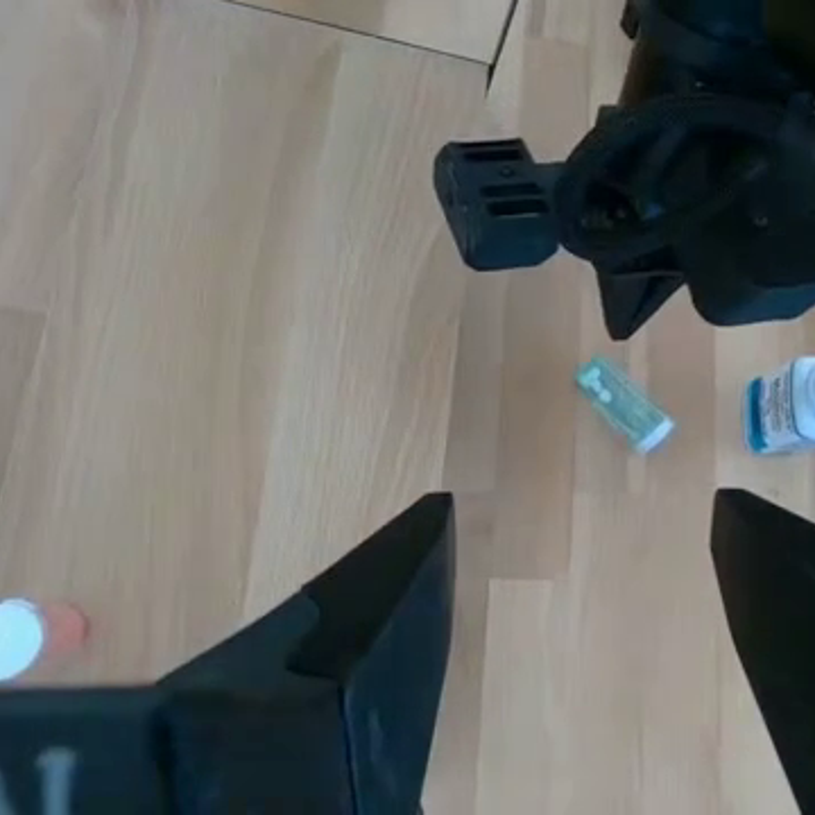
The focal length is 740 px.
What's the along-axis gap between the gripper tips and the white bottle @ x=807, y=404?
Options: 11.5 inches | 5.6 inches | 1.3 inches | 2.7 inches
11.5 inches
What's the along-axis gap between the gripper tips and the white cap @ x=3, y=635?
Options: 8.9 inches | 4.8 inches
4.8 inches
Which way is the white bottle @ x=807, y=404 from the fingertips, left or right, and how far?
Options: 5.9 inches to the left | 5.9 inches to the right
5.9 inches to the right
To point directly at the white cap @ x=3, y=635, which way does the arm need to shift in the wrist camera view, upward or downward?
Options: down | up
down
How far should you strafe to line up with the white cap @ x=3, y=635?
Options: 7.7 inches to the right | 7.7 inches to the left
7.7 inches to the left
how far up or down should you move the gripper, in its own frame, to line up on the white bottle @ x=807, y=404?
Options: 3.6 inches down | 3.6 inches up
3.6 inches down
